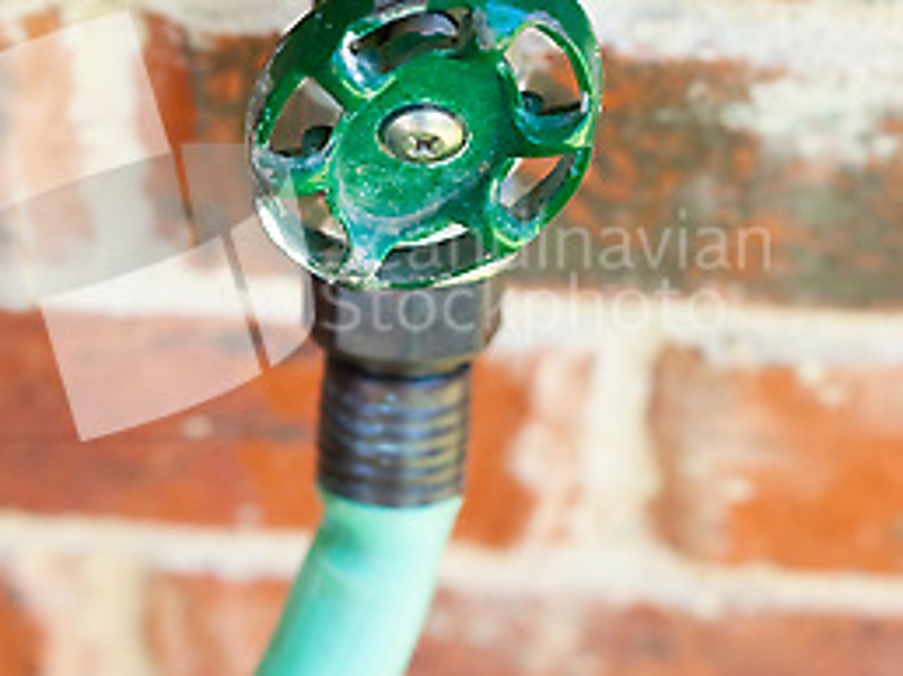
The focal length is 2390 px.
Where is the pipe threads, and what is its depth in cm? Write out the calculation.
Position in the image: (393, 436)
Edge pixels: (320, 429), (467, 436)
Apparent span = √((467 − 320)² + (436 − 429)²) = 147 px
Actual span ≈ 2.6 cm
Distance from the camera = focal length × actual span / apparent span = 2390 × 2.6 / 147 = 42.3 cm
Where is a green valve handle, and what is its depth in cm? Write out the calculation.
Position in the image: (425, 120)
Edge pixels: (267, 229), (582, 12)
Apparent span = √((582 − 267)² + (229 − 12)²) = 383 px
Actual span ≈ 5.5 cm
Distance from the camera = focal length × actual span / apparent span = 2390 × 5.5 / 383 = 34.3 cm
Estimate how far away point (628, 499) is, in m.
0.499
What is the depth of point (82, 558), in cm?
51.0
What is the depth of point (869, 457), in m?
0.488
